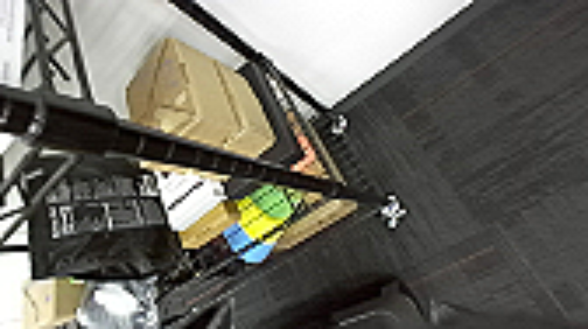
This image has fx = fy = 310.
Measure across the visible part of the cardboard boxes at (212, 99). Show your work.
True span ~ 23.4 cm
Edges: (136, 74), (265, 117)
Span in the image = sqrt((265 - 136)**2 + (117 - 74)**2) = 136 px
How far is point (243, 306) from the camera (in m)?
1.27
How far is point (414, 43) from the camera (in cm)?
103.8
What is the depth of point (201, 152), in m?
0.27
